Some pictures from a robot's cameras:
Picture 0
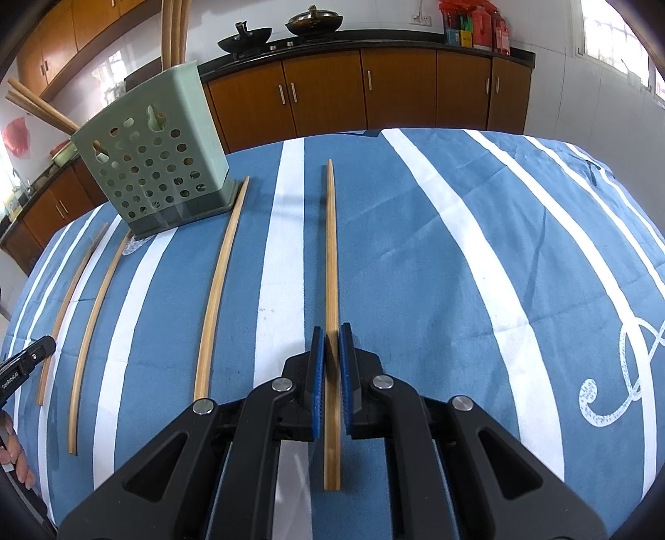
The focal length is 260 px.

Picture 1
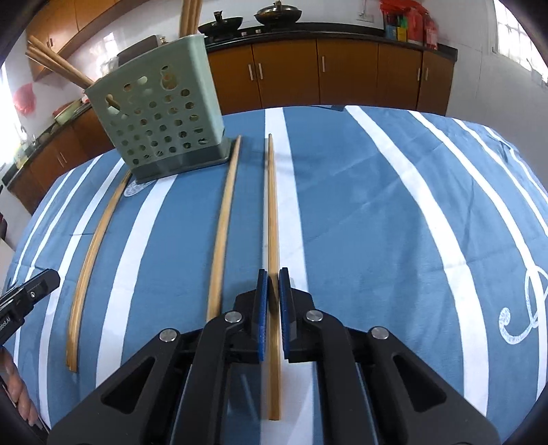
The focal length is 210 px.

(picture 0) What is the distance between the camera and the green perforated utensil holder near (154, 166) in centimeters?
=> 16.5 centimetres.
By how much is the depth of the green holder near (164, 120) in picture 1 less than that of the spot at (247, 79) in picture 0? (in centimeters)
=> 74.1 centimetres.
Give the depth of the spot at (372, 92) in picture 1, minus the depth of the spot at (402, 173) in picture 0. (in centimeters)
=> 86.9 centimetres.
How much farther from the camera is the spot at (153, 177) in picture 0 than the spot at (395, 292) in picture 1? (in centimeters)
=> 6.4 centimetres.
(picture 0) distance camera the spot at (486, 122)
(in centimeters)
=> 116.2 centimetres.
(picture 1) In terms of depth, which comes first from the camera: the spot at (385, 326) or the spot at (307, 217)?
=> The spot at (385, 326).
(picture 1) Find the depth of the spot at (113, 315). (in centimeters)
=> 11.6 centimetres.
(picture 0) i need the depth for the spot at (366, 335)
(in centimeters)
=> 12.6 centimetres.
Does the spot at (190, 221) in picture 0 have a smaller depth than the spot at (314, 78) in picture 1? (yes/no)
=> Yes.
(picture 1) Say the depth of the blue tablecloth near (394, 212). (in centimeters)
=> 14.7 centimetres.
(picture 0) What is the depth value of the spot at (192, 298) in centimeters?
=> 15.4 centimetres.
